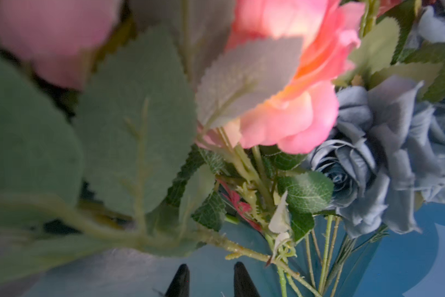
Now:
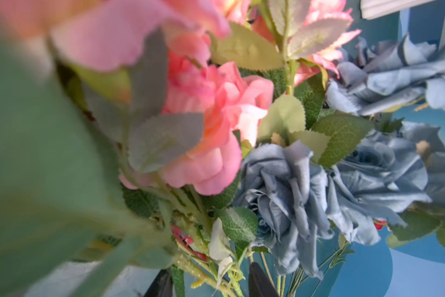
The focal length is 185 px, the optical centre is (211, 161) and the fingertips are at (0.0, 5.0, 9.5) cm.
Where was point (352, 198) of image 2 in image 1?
out of view
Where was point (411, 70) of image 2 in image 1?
out of view
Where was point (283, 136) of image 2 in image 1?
[364, 79]
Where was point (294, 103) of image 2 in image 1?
[391, 31]
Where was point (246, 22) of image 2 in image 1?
out of view
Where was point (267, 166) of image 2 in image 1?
[344, 114]
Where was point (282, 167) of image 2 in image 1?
[363, 113]
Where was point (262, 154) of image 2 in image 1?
[341, 100]
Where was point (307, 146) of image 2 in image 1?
[410, 78]
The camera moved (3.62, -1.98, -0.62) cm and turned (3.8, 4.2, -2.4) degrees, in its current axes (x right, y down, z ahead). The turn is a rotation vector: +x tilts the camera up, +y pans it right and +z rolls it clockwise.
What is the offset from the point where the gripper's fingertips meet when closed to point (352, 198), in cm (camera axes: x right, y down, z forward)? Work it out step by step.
Match in image 1: out of view, so can't triangulate
Estimated depth ≈ 12.6 cm
Right of the camera ≈ 9.7 cm
Down from the camera ≈ 2.4 cm
Offset = (right, down, depth) − fingertips = (9.7, 2.4, 12.6) − (0.0, 5.0, 9.5) = (9.7, -2.6, 3.1) cm
Between the fingers? no
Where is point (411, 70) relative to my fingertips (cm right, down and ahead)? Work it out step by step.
Match in image 1: out of view, so can't triangulate
Estimated depth ≈ 11.0 cm
Right of the camera ≈ 12.0 cm
Down from the camera ≈ -5.1 cm
Offset = (right, down, depth) − fingertips = (12.0, -5.1, 11.0) − (0.0, 5.0, 9.5) = (12.0, -10.1, 1.5) cm
Between the fingers? no
